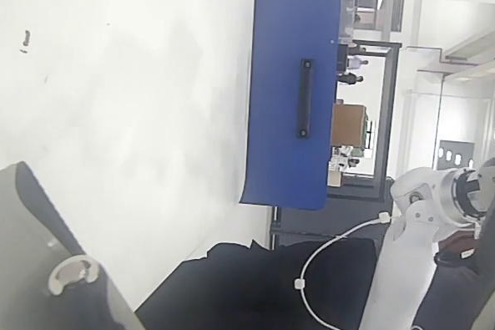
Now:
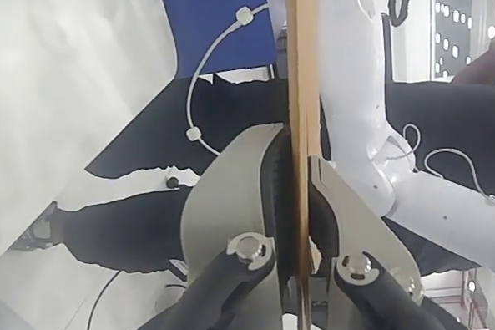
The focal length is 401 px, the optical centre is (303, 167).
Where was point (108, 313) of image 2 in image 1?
out of view
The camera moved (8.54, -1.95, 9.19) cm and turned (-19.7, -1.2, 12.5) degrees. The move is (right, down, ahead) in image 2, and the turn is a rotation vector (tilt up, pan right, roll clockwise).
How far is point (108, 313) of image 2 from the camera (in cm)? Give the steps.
Same point in image 1: out of view, so can't triangulate
Depth ≈ 144.6 cm
